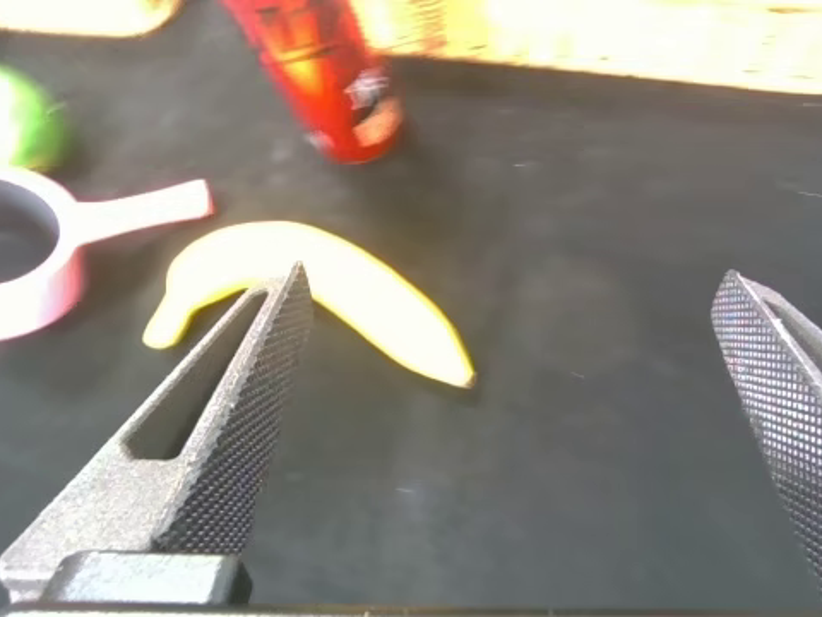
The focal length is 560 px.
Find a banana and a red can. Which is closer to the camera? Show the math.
Banana: pixel (247, 254), depth: about 31.5 cm
Red can: pixel (305, 35), depth: about 26.2 cm
Compare the depths: 26.2 < 31.5
Closer: red can
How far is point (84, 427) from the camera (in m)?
0.318
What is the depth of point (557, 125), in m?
0.347
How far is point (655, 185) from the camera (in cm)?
32.6
